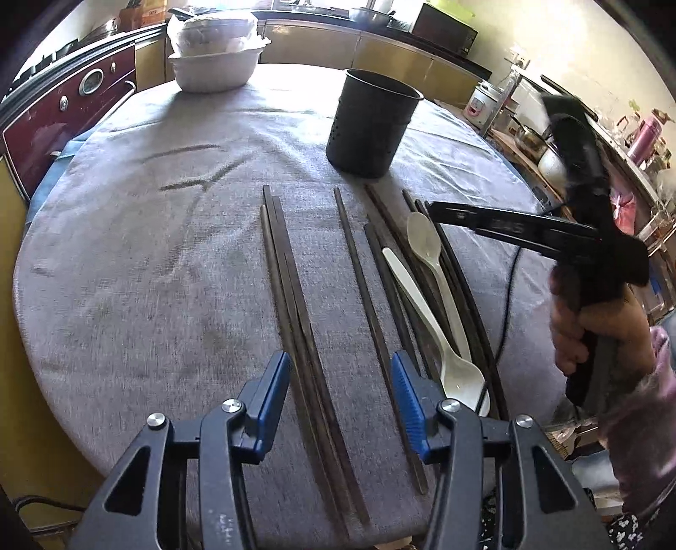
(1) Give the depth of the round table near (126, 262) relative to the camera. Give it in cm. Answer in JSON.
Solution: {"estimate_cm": 15.0}
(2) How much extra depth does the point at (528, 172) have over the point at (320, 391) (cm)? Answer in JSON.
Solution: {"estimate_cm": 49.2}
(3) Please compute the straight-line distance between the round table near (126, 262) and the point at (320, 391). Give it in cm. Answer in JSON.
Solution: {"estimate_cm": 17.2}
